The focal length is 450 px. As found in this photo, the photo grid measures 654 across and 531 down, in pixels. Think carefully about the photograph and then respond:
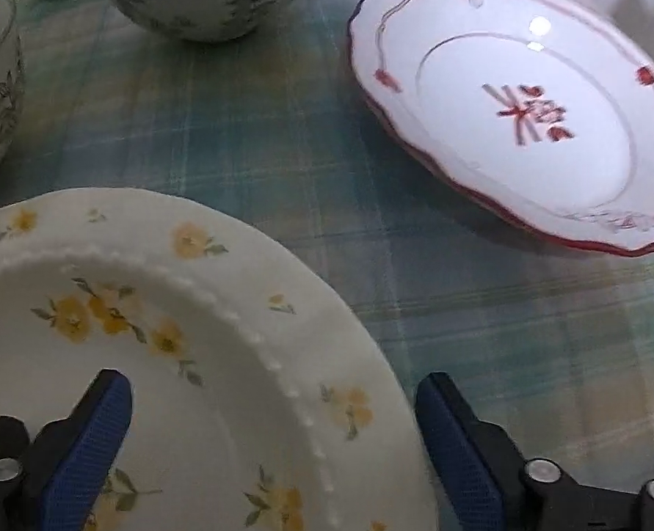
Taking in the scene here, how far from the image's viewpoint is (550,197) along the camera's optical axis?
6.73 inches

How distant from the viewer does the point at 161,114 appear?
0.190m

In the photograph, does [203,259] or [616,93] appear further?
[616,93]

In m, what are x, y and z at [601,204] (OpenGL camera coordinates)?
(0.118, 0.025, -0.166)

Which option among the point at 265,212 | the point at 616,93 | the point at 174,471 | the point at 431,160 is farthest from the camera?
the point at 616,93

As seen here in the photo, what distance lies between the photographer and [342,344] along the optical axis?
0.111 meters

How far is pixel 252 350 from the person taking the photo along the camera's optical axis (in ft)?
0.376

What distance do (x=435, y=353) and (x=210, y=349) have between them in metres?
0.073

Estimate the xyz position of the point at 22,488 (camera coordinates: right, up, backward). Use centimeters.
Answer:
(-5.3, -4.1, -6.0)

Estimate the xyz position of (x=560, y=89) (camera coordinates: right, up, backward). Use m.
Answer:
(0.124, 0.090, -0.200)

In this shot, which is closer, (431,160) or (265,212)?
(431,160)

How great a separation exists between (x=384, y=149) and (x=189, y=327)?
0.110m

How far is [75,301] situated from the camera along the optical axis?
0.419 feet

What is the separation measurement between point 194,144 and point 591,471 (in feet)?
0.663

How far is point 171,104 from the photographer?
7.62 inches

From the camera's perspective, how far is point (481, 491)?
3.06 inches

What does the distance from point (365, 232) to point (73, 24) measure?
239mm

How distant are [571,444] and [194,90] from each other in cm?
21.7

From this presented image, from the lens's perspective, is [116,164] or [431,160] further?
[116,164]

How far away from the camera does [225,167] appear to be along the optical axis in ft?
0.581

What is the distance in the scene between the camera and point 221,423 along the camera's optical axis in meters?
0.121

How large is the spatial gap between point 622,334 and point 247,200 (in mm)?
158

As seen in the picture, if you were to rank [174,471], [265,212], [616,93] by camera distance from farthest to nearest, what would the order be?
[616,93] → [265,212] → [174,471]
